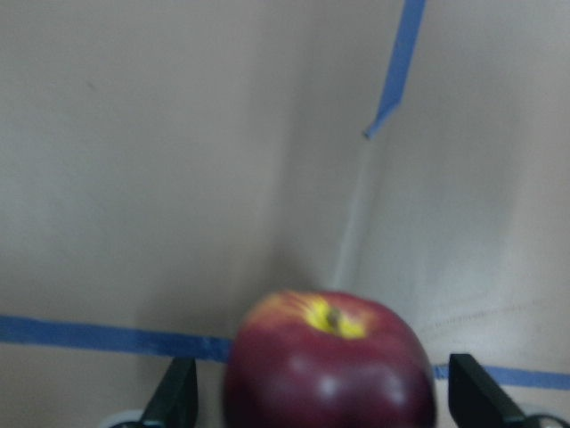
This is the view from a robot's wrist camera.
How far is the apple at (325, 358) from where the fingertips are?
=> Something like 1.7 centimetres.
